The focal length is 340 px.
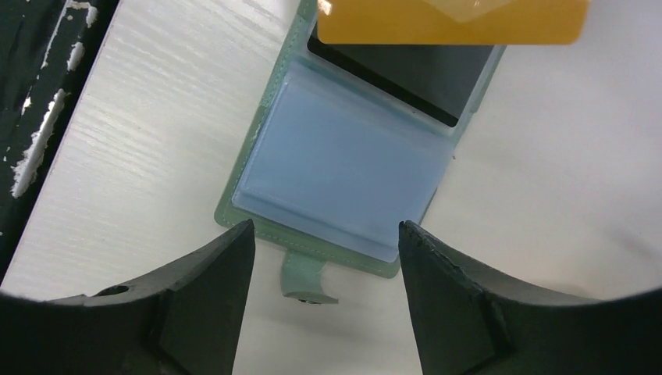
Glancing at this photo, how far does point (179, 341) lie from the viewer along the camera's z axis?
0.073 meters

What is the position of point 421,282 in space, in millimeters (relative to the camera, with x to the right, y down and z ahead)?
(30, 31, 111)

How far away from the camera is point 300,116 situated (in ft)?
0.520

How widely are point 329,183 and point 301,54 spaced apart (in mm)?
61

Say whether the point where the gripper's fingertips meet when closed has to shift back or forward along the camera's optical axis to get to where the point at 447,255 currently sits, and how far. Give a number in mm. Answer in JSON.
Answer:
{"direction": "back", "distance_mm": 47}

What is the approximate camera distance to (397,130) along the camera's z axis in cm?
17.0

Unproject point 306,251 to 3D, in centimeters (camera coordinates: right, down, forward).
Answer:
(-1.2, 3.2, 17.3)

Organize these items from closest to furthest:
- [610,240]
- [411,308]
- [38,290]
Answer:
[411,308], [38,290], [610,240]

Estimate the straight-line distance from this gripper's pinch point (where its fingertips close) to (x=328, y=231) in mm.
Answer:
23

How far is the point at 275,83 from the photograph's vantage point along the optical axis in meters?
0.154

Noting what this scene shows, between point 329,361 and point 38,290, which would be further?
point 329,361

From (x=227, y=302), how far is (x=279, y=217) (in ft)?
0.203

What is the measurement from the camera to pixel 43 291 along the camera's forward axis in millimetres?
145

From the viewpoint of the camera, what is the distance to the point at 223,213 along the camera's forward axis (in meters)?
0.159

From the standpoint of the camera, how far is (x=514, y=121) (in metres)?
0.194

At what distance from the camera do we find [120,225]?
0.487ft

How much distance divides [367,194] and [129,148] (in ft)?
0.364

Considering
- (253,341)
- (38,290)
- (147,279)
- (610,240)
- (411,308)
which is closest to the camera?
(147,279)

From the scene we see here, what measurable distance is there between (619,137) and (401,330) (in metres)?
0.190

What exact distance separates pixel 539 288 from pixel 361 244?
108 mm

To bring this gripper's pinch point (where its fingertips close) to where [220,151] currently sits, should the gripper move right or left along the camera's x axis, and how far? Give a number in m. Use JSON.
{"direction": "left", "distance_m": 0.048}

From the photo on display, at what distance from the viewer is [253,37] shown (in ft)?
0.487

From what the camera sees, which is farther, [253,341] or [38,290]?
[253,341]

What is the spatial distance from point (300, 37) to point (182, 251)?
113 millimetres

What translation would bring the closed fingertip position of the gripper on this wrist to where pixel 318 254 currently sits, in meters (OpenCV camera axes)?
(-0.004, 0.017, 0.025)

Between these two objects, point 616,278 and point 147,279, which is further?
point 616,278

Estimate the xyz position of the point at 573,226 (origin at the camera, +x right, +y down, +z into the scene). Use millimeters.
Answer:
(163, 25, 224)
